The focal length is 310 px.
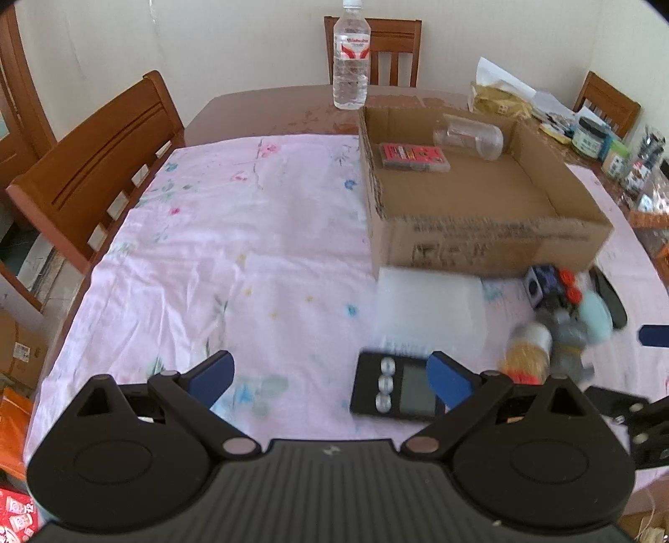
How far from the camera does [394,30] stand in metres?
0.916

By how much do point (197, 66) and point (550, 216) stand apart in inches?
56.63

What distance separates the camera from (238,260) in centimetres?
29.1

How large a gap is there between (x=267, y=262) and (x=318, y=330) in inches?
3.39

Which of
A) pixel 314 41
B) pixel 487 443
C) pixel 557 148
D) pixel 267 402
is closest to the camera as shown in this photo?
pixel 487 443

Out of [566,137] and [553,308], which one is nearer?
[553,308]

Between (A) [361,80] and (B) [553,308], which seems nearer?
(B) [553,308]

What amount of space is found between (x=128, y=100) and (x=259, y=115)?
26.2 centimetres

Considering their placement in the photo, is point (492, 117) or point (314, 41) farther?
point (314, 41)

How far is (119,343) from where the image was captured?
0.239 meters

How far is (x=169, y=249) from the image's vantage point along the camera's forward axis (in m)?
0.305

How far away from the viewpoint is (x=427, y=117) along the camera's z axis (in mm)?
375

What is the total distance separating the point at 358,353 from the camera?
22.7 cm

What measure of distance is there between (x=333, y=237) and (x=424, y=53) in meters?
1.232

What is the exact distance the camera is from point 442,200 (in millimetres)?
327

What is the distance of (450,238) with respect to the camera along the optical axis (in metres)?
0.227

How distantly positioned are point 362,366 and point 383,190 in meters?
0.205

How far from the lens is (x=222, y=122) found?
0.520 metres

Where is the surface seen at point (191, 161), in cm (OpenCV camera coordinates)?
(-21.5, -18.3, 42.0)

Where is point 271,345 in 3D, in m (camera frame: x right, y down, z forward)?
(-0.047, 0.051, 0.239)

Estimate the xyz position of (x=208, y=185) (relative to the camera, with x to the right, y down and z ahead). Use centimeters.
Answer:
(-16.2, -12.6, 37.5)

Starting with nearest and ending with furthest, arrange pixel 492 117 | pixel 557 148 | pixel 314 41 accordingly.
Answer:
pixel 492 117, pixel 557 148, pixel 314 41

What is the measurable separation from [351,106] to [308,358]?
479 mm
